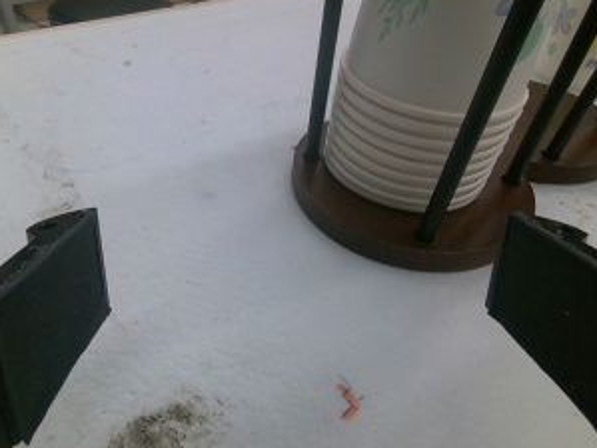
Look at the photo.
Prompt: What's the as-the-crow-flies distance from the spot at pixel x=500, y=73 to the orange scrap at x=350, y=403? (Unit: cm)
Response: 10.2

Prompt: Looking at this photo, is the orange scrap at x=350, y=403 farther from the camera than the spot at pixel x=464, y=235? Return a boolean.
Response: false

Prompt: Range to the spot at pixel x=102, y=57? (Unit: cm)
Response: 30.1

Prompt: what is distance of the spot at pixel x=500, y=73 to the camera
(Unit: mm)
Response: 124

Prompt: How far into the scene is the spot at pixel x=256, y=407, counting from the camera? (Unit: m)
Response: 0.124

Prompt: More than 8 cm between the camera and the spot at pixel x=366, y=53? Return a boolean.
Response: true

